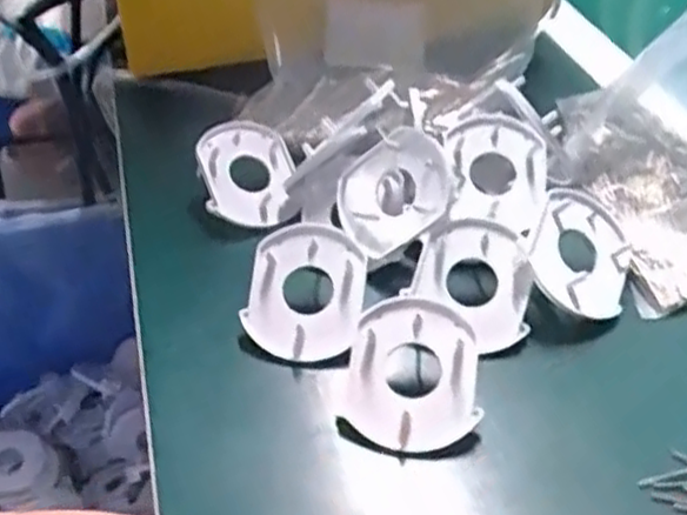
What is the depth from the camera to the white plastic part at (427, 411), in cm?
38.0
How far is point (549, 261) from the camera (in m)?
0.425
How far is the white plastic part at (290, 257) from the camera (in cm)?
42.2
